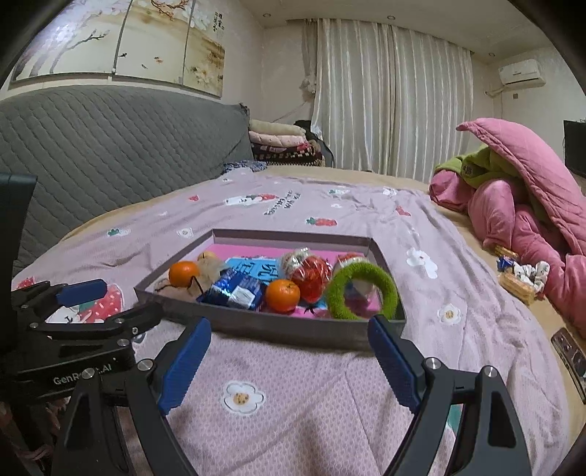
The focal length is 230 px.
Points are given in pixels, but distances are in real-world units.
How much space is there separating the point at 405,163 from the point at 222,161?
2.202 m

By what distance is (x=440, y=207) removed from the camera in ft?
2.543

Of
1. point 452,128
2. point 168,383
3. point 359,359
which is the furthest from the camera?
point 452,128

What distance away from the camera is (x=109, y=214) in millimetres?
593

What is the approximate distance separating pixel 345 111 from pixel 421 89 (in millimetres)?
1079

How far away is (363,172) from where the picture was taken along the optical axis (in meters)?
1.520

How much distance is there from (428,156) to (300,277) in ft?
9.612

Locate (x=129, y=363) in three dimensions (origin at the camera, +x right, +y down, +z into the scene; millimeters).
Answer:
(-80, 53, 81)

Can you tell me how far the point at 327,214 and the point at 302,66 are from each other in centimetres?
278.9

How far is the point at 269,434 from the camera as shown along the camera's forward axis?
12.4 cm

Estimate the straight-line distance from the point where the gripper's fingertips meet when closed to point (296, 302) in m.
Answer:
0.107

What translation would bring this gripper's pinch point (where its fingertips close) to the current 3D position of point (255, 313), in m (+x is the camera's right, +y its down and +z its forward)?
(-0.034, 0.015, 0.067)

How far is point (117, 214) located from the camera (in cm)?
59.1

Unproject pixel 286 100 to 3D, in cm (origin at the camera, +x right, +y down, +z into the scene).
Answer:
(-5.8, -200.4, 238.3)

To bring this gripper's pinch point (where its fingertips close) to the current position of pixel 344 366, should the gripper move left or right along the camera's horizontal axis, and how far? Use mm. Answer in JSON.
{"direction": "right", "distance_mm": 47}

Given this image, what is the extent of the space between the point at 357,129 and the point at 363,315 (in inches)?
109.74

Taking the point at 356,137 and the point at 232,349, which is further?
the point at 356,137

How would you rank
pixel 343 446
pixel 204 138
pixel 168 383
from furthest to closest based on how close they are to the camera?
1. pixel 204 138
2. pixel 343 446
3. pixel 168 383

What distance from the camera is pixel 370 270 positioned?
218 mm

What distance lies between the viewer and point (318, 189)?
828 mm

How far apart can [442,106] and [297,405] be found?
3263mm

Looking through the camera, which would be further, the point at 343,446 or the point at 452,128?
the point at 452,128

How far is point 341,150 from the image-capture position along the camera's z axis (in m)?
2.544

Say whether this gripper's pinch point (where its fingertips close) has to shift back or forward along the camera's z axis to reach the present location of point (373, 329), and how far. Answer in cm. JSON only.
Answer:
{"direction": "back", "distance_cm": 2.3}

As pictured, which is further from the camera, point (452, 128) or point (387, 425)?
point (452, 128)

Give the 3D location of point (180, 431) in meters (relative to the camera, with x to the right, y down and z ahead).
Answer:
(-0.084, 0.133, 0.116)

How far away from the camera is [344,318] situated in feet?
0.652
